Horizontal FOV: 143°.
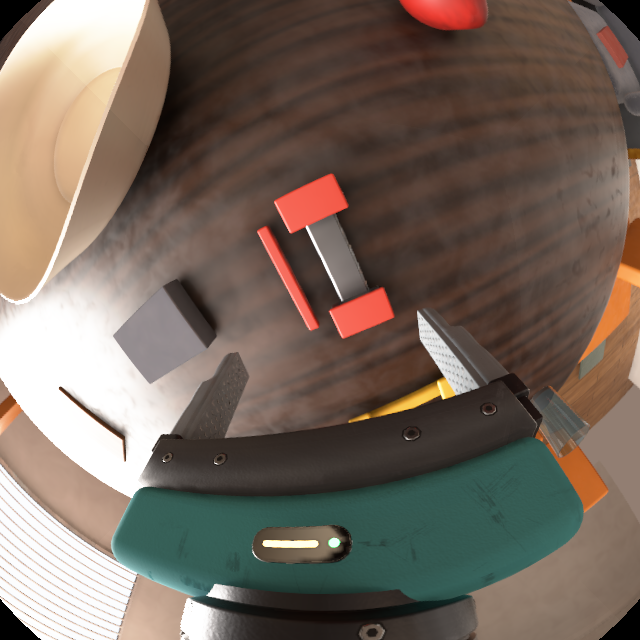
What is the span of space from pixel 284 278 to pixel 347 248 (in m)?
0.06

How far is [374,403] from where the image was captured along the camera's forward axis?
308mm

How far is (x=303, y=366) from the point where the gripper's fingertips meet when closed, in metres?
0.14

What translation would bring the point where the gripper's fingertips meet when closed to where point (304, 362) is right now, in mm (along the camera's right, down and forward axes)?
(-22, 32, 133)

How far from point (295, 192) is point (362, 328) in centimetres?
13.5

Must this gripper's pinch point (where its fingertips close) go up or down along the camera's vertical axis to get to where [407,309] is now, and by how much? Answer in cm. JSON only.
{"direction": "up", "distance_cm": 2.7}

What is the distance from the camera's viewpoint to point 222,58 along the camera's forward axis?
149mm

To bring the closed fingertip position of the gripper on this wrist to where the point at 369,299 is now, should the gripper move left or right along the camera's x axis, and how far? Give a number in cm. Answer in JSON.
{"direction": "right", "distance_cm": 3.9}

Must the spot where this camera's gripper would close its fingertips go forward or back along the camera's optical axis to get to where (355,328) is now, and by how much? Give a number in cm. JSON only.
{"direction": "forward", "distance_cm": 8.5}

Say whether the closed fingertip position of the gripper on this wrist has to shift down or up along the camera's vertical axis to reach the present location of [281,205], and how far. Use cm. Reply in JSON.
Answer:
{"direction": "up", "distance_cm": 11.0}

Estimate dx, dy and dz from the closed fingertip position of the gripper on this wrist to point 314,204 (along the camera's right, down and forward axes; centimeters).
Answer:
(-0.9, -11.0, 4.2)

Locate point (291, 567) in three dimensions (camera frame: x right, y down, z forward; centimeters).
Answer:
(-0.5, 4.3, 3.0)

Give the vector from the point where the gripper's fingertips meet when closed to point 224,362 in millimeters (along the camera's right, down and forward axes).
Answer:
(-62, 9, -9)

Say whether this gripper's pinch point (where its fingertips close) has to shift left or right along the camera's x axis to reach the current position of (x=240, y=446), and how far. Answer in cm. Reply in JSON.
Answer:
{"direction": "left", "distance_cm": 2.7}

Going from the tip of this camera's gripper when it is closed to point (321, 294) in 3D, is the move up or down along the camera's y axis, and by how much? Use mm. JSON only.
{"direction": "up", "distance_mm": 41}

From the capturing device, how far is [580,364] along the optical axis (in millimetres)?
1216

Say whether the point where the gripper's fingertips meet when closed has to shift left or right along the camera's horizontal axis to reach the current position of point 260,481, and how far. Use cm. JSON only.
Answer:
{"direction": "left", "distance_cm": 1.9}

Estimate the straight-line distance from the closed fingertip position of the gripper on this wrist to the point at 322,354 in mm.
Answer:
130

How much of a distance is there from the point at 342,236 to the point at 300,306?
77 mm

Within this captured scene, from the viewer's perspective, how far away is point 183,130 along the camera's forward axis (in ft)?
0.60
